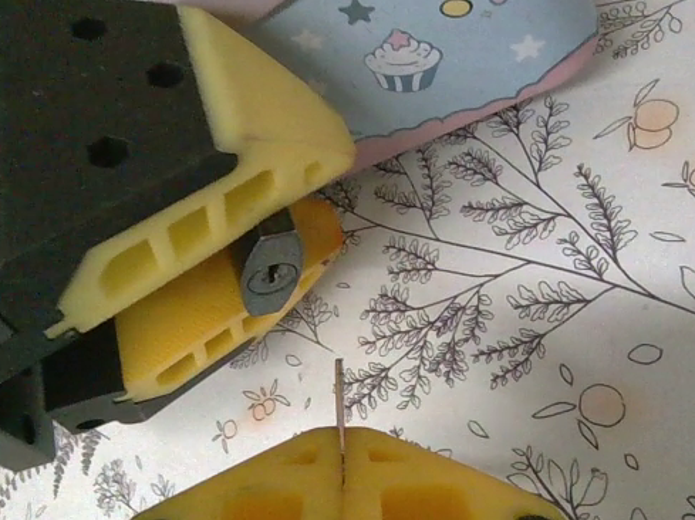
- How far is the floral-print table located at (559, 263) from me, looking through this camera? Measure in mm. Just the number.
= 134
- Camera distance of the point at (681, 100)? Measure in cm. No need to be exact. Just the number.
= 13
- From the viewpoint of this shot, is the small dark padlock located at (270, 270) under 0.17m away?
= yes
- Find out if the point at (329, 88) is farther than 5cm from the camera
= yes
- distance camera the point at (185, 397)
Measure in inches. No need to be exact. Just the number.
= 8
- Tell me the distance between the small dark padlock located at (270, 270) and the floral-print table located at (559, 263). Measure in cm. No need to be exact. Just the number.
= 7
